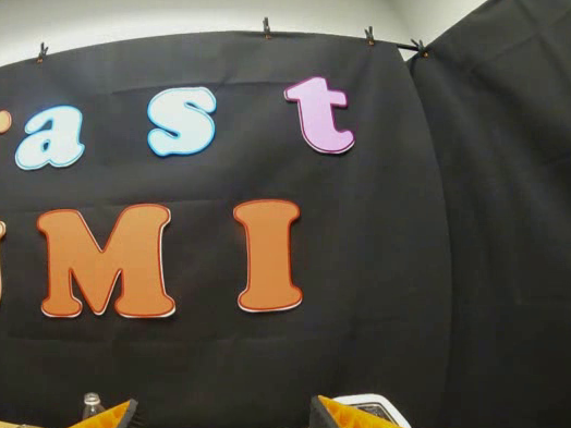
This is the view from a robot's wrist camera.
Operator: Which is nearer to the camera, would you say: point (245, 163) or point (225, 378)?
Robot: point (225, 378)
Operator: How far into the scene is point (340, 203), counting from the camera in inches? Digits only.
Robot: 36.3
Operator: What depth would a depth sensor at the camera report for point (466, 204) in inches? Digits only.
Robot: 37.4
